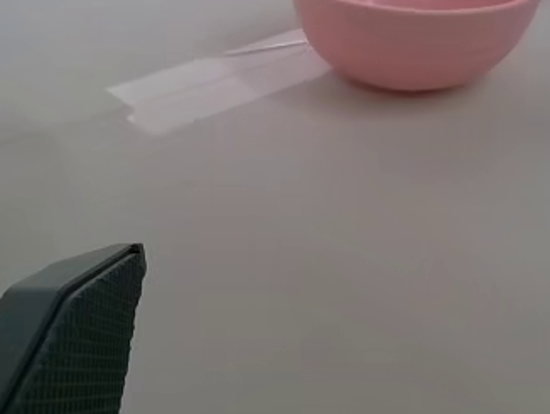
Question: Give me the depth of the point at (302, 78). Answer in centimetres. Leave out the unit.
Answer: 35.7

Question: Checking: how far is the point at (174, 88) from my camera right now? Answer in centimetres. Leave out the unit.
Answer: 35.1

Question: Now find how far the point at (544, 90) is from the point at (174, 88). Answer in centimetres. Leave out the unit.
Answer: 19.2

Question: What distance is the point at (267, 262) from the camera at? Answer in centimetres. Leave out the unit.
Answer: 23.8

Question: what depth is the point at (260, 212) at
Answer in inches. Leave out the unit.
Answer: 10.3

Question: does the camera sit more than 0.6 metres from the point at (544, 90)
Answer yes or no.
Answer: no

